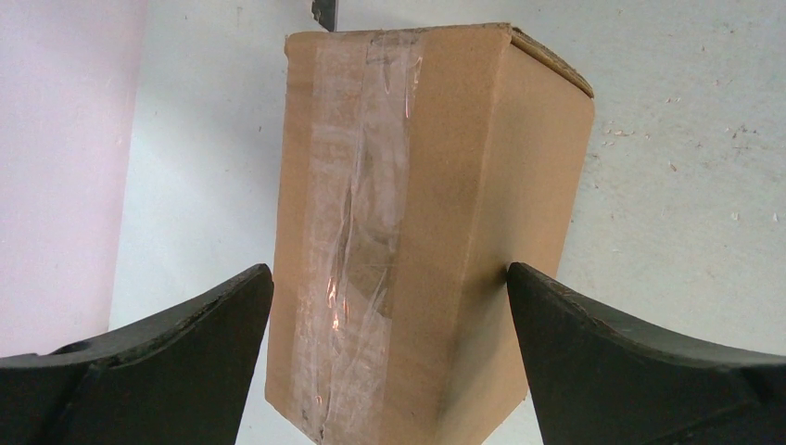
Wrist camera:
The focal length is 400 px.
<question>What is the projected distance from the fingertips to the box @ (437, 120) along the approach direction? Report lengths in centimeters.</question>
<answer>1.9 cm</answer>
<question>Which way is the box, left or right of the gripper jaws?</question>
<answer>Right</answer>
